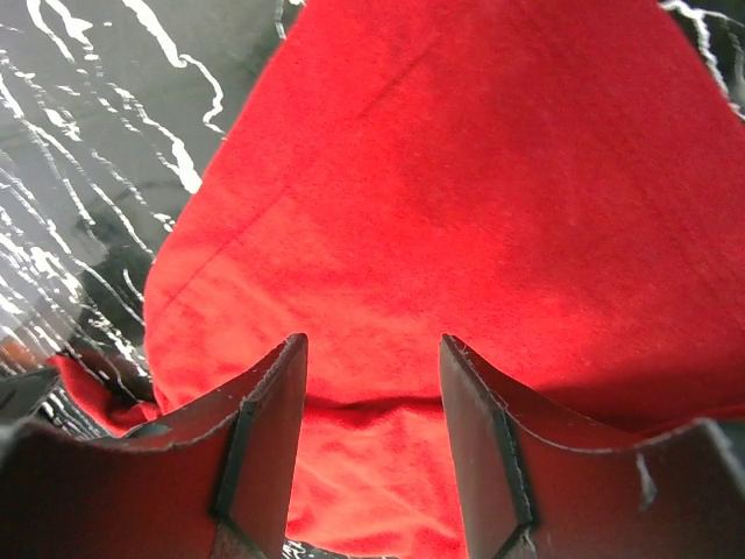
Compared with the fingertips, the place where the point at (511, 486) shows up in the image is lower.
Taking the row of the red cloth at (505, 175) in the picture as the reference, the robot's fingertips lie below it.
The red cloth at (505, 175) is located 0.067m from the end effector's fingertips.
